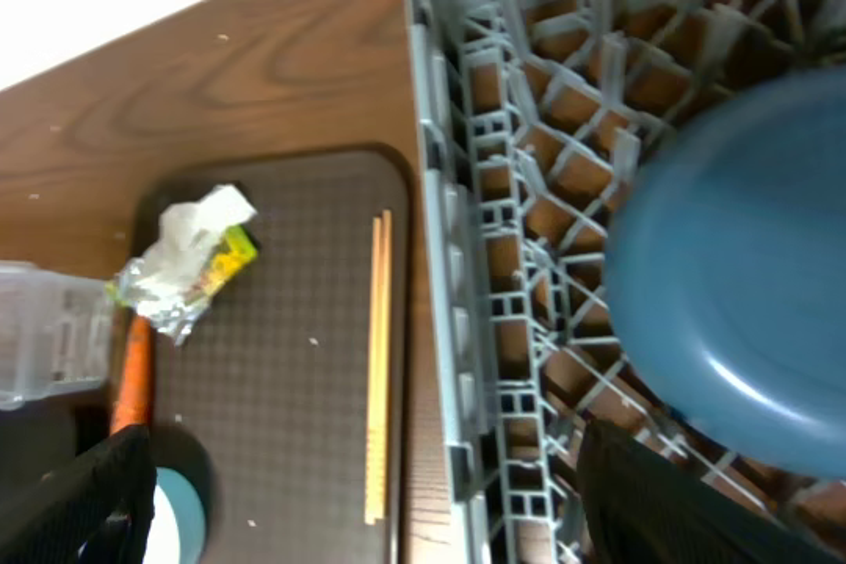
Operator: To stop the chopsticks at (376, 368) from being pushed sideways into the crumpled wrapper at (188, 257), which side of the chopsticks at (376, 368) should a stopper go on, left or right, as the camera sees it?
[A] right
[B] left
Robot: B
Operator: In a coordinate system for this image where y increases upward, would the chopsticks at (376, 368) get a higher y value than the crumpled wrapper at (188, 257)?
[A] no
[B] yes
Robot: A
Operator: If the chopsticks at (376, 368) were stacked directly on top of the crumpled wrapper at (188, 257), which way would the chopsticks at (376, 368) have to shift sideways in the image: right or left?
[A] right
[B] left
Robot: B
